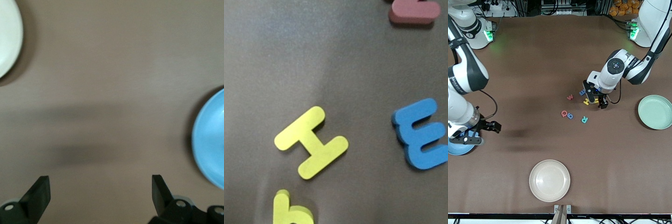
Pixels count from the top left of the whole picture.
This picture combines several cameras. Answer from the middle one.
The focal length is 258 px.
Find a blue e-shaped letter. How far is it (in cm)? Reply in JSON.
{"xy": [423, 142], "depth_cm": 14.1}
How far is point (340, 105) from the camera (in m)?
0.146
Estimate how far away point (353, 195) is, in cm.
15.0
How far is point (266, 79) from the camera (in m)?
0.144
